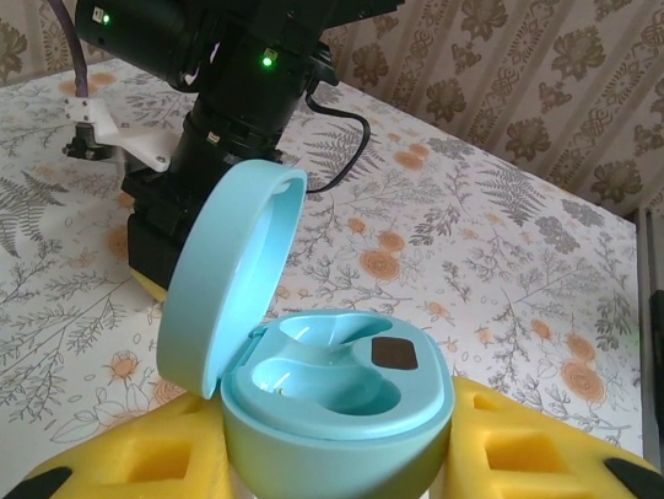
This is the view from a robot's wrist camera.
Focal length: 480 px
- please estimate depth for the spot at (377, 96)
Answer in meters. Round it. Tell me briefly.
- Close to 0.81m.
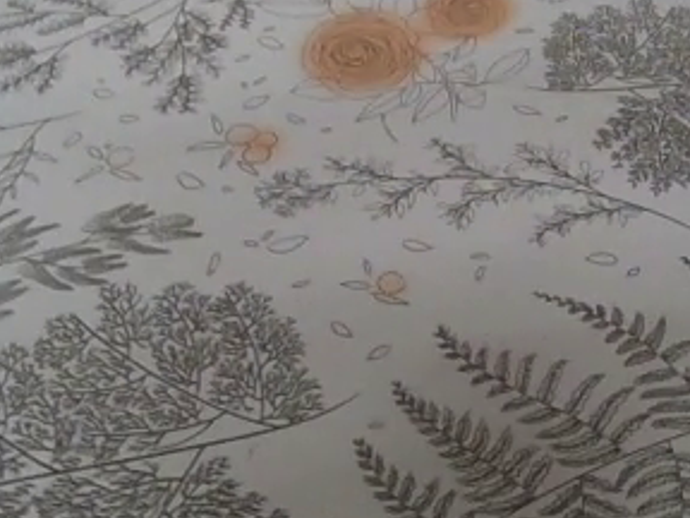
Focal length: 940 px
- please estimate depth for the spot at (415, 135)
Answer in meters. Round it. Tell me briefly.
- Close to 0.29m.
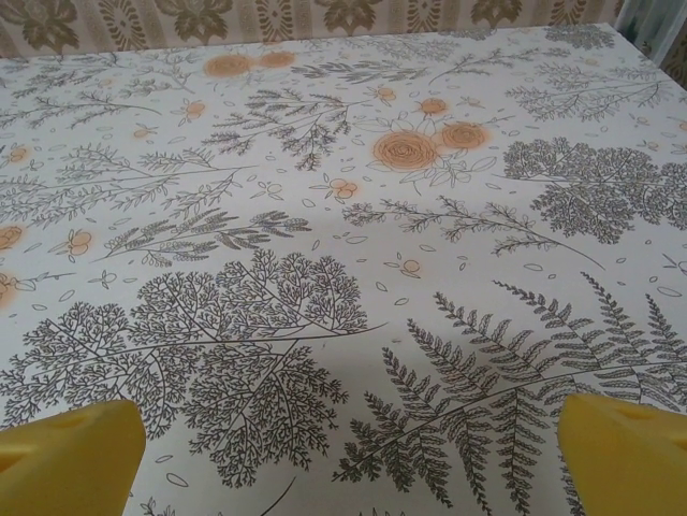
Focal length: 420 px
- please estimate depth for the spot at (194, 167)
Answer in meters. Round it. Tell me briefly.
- Close to 0.26m.
